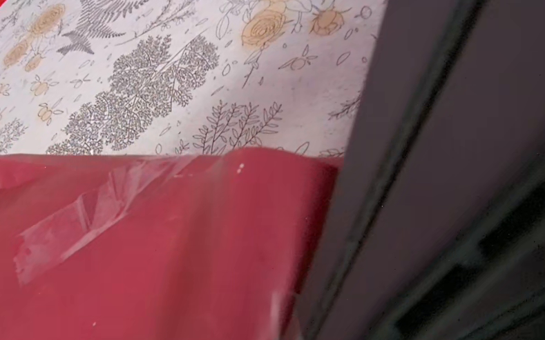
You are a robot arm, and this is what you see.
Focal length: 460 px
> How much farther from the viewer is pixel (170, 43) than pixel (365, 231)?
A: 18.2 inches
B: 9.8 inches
B
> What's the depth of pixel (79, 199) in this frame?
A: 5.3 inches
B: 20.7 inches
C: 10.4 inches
A
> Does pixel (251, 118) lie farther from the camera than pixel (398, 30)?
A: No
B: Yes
B
